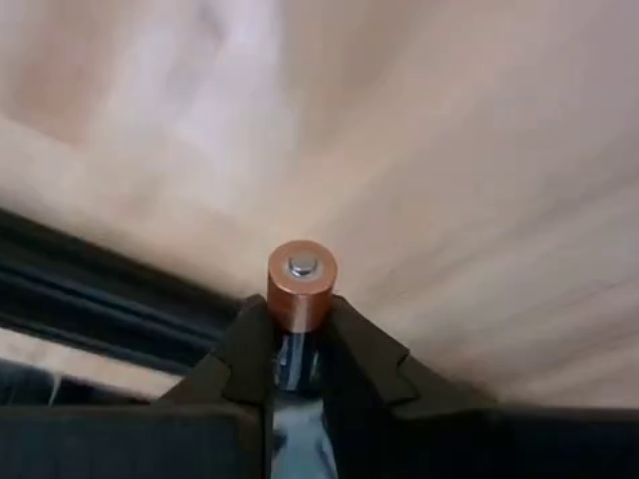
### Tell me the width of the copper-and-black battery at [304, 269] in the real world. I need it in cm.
approx. 1.1 cm

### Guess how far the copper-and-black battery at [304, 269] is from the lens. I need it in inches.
approx. 3.3 in

